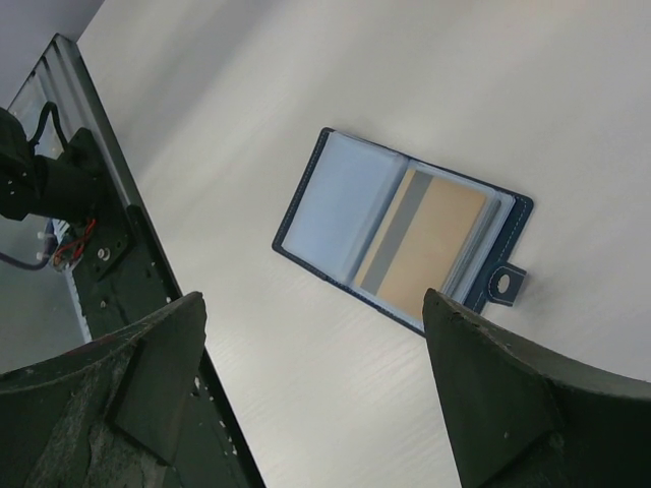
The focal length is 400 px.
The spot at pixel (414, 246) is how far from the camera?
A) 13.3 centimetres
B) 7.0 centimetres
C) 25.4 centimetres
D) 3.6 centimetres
C)
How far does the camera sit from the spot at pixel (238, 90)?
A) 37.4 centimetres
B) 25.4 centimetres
A)
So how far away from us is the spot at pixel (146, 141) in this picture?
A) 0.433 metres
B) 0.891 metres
A)
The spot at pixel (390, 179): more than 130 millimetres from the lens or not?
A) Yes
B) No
A)
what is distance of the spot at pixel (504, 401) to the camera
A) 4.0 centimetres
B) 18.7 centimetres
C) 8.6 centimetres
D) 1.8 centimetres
C)
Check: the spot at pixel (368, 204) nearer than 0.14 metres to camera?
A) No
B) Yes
A)
